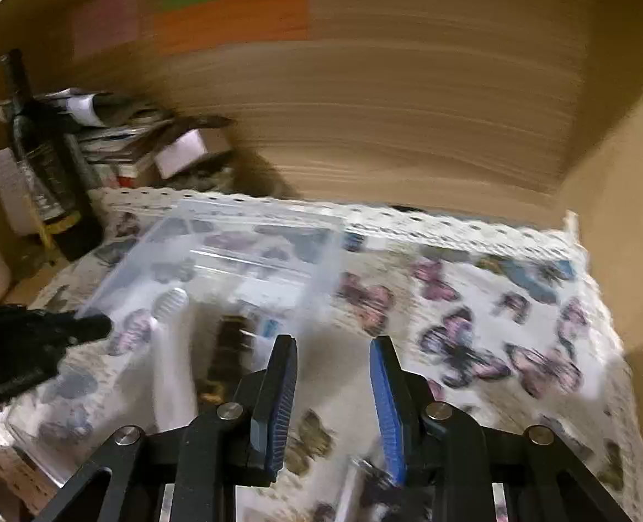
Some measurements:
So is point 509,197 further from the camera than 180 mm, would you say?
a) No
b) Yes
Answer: b) Yes
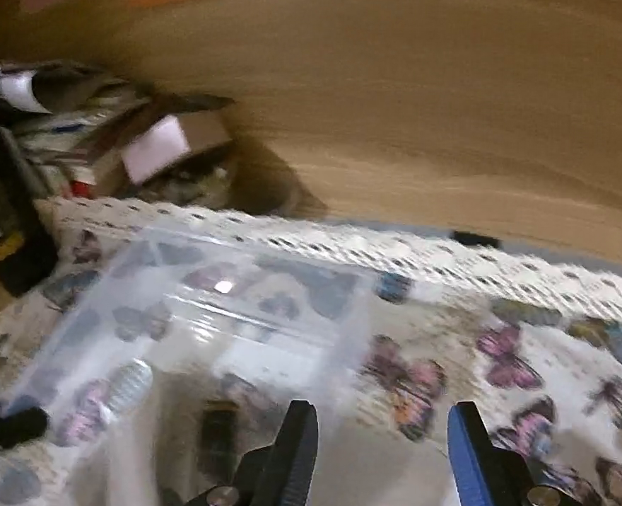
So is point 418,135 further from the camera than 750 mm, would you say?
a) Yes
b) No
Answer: b) No
